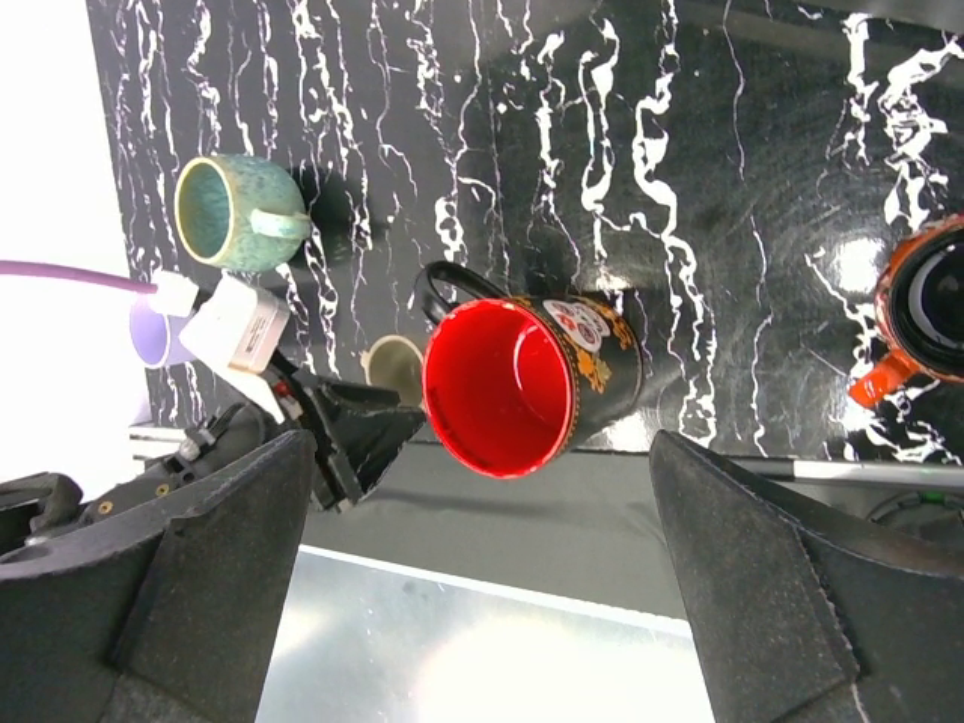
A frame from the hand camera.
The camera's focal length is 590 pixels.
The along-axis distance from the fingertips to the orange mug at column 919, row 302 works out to 119 millimeters.
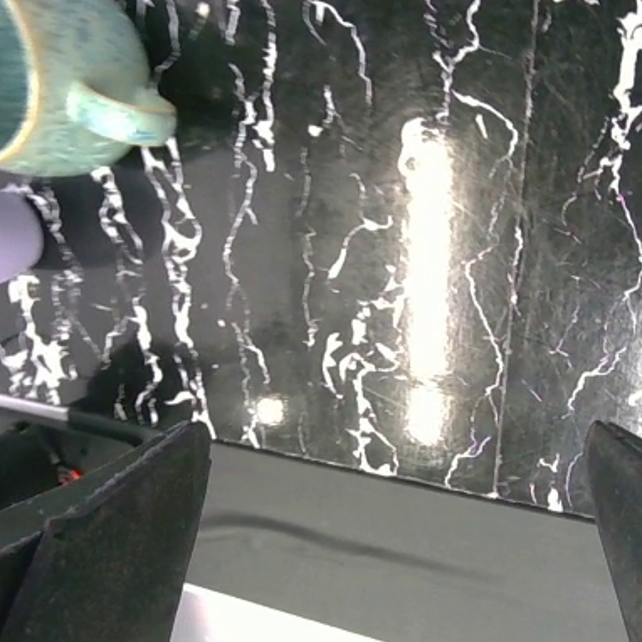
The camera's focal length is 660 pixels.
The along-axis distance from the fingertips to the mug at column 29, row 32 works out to 220 millimeters.
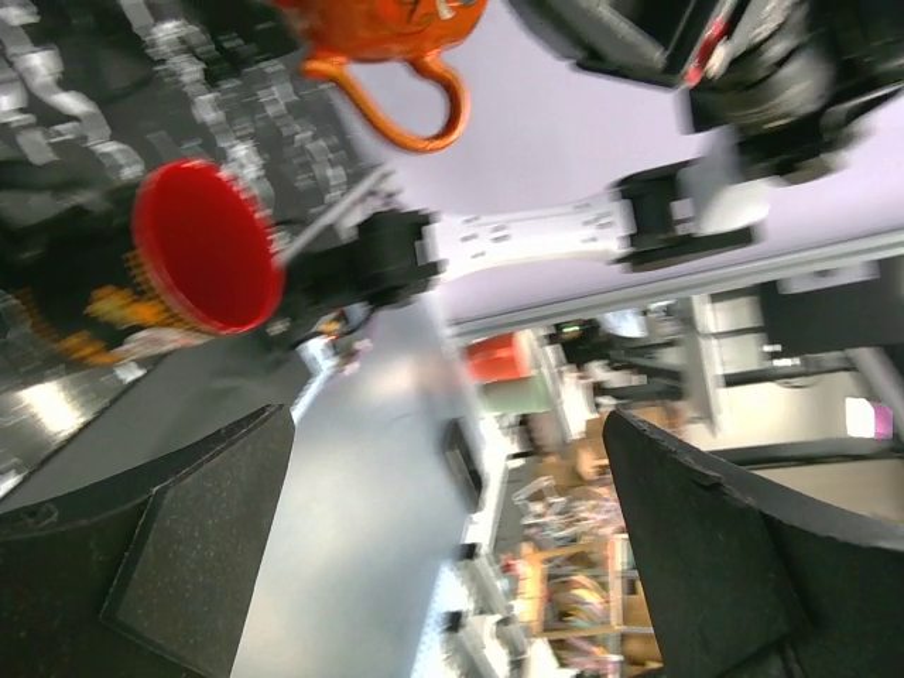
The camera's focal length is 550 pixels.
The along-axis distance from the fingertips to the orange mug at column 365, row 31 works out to 80 millimeters.
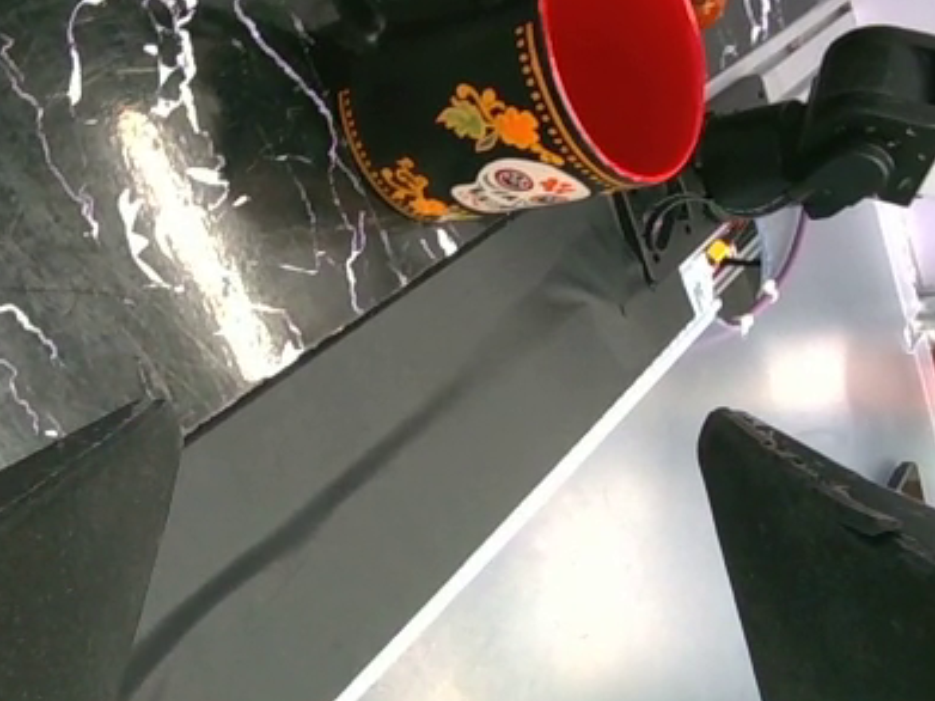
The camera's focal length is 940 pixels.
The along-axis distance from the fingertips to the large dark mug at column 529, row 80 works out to 180 millimeters.
